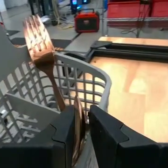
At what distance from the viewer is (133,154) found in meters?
0.051

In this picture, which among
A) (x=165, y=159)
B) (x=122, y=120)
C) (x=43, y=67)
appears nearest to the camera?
(x=165, y=159)

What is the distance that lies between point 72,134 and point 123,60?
34.0 cm

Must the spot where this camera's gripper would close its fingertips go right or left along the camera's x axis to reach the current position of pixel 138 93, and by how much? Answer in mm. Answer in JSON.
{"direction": "right", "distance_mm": 100}

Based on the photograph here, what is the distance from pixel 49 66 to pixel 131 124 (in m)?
0.157

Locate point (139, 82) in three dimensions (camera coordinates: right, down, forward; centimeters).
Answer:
(11.1, -0.3, 31.5)

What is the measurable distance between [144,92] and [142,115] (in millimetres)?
55

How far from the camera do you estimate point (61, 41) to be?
8.938ft

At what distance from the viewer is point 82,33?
9.715 feet

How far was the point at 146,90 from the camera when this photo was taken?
0.966 feet

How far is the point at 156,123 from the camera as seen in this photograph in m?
0.236

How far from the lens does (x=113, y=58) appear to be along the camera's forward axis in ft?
1.312

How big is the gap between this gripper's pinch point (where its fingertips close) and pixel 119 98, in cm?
18.4

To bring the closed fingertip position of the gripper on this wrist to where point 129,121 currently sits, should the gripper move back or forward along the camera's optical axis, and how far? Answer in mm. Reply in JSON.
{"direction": "forward", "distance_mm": 132}

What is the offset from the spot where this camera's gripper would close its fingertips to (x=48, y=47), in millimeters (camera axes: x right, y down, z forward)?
(-36, -57, 42)

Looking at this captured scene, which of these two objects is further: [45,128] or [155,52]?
[155,52]

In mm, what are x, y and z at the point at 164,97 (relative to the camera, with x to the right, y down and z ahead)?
(141, 24, 277)

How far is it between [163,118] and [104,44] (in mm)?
287

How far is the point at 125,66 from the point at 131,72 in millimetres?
29

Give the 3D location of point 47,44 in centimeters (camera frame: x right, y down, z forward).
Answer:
(-3.7, -4.1, 15.2)

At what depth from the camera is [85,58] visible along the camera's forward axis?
390 millimetres

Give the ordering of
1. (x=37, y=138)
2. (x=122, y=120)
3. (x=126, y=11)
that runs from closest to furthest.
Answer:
(x=37, y=138) < (x=122, y=120) < (x=126, y=11)

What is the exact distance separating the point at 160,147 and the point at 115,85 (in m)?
0.277

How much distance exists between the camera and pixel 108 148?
68 mm

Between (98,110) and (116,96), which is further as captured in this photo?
(116,96)

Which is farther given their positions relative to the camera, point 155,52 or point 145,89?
point 155,52

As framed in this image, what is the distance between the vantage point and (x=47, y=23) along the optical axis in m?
3.669
